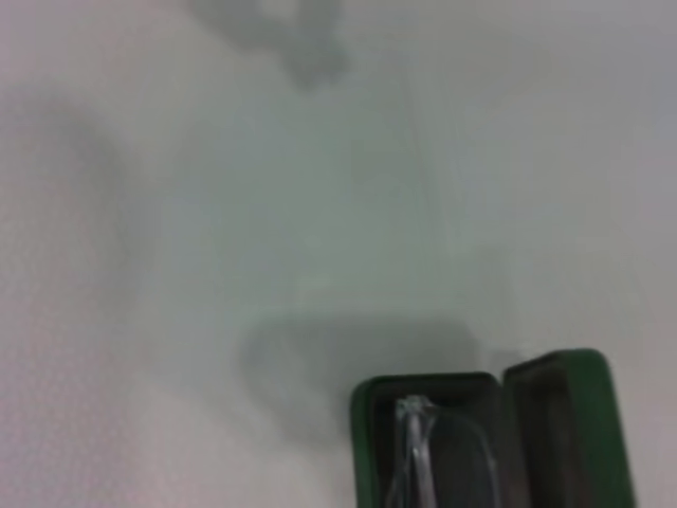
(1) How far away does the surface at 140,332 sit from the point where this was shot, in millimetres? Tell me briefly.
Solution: The surface at 140,332 sits about 223 mm away.
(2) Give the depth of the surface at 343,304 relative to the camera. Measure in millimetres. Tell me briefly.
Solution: Looks like 257 mm.
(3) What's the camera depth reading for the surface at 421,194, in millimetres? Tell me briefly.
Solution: I'd estimate 287 mm.
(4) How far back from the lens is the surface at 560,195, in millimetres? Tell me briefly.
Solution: About 321 mm from the camera.
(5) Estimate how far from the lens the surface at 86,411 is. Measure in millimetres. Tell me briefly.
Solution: The surface at 86,411 sits about 210 mm away.
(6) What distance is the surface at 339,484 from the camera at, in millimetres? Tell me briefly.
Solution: Somewhere near 238 mm.
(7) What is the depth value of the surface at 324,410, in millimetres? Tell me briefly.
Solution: Close to 243 mm.
